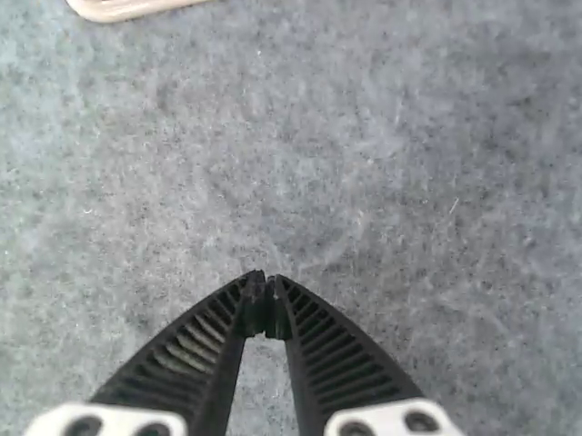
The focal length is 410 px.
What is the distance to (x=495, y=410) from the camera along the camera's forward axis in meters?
0.13

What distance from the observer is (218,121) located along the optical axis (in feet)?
0.50

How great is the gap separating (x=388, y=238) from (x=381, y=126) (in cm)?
4.0

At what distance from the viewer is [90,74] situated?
0.16 m

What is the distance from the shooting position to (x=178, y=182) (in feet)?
0.49

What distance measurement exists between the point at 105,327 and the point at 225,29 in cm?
11.7

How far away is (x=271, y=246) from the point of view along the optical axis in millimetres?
144

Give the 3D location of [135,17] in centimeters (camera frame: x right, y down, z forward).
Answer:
(-6.4, -7.8, 15.9)

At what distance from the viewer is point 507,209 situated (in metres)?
0.14

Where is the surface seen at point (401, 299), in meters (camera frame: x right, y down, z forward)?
(0.034, 0.027, 0.138)

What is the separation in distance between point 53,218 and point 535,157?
172 mm

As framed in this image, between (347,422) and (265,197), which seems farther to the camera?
(265,197)

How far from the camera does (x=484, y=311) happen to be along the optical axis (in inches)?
5.36

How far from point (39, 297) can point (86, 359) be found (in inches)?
1.12

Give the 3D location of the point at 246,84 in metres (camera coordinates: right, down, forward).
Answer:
(-0.020, -0.050, 0.152)

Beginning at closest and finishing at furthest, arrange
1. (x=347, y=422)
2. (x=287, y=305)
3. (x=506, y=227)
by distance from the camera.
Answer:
(x=347, y=422)
(x=287, y=305)
(x=506, y=227)

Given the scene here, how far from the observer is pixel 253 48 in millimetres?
154

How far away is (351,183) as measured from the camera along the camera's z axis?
0.475ft

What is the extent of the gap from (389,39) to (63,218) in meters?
0.14

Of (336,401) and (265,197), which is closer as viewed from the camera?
(336,401)

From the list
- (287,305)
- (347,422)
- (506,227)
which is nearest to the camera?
(347,422)

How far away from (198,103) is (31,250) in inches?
3.19
